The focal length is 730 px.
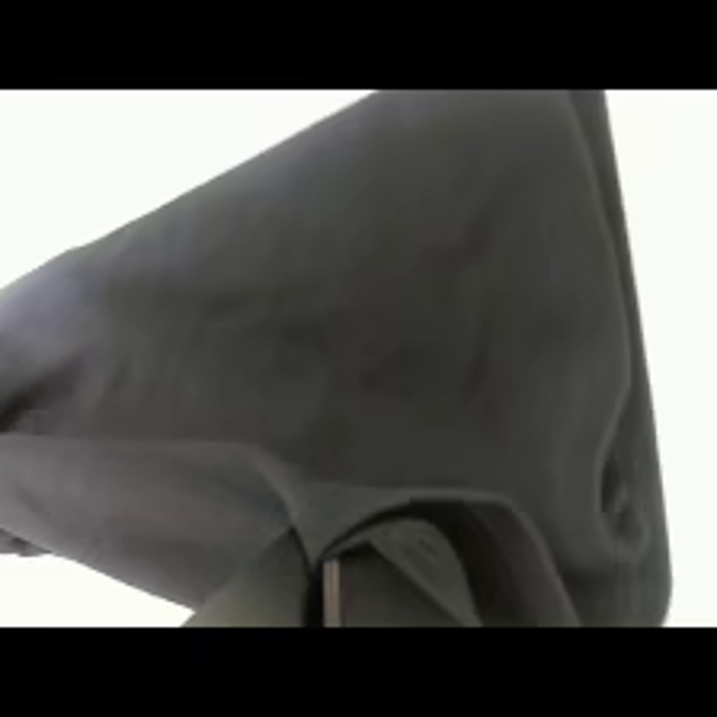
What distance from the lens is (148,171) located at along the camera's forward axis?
1.144ft

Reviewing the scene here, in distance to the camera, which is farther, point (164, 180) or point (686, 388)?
point (164, 180)

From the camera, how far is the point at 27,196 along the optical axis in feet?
1.437

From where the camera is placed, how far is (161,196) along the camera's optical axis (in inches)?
13.69

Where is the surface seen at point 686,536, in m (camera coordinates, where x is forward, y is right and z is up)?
(0.212, 0.108, -0.040)

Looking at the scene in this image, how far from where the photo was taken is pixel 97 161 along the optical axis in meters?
0.377

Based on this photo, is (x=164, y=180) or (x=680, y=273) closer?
(x=680, y=273)

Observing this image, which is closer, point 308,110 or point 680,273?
point 680,273

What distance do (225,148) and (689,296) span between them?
0.193m

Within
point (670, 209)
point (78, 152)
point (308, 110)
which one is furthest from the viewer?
point (78, 152)

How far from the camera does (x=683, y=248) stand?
7.58 inches

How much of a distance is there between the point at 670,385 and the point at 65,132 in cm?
32.7

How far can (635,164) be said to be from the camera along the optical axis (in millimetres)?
194

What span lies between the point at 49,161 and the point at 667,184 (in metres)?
0.332

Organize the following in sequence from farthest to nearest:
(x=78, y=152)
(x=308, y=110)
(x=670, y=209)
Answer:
(x=78, y=152) → (x=308, y=110) → (x=670, y=209)

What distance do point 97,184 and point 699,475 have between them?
1.022 ft

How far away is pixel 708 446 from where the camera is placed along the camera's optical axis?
0.201 meters

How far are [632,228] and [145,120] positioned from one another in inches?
9.16

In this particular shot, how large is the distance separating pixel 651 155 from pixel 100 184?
277mm

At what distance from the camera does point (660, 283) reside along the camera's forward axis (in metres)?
0.199

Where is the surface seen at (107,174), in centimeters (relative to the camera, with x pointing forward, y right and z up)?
(37.3, -10.4, 11.4)

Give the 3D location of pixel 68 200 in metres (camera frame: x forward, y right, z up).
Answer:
(0.406, -0.134, 0.110)

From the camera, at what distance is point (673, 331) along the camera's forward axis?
0.656ft
